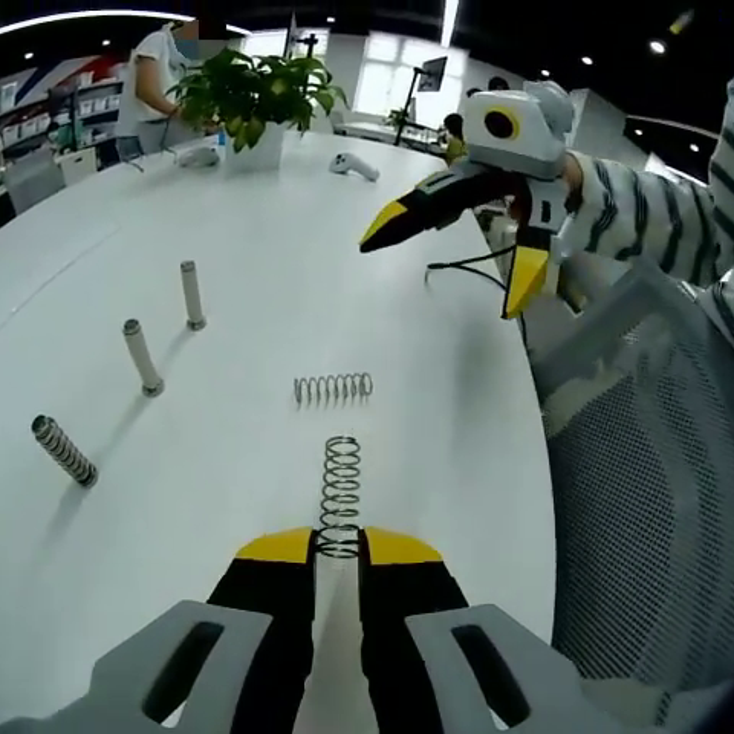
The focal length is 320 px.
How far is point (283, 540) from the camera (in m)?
0.092
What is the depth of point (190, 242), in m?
0.351
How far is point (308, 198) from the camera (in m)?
0.512
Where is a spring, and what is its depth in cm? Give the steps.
Position in the image: (332, 386)
Endpoints: (294, 392), (372, 384)
Span in pixels = √((372 − 294)² + (392 − 384)²) = 78 px
True span ≈ 5.6 cm
Depth = focal length × true span ÷ span in pixels = 320 × 5.6 ÷ 78 = 23.0 cm
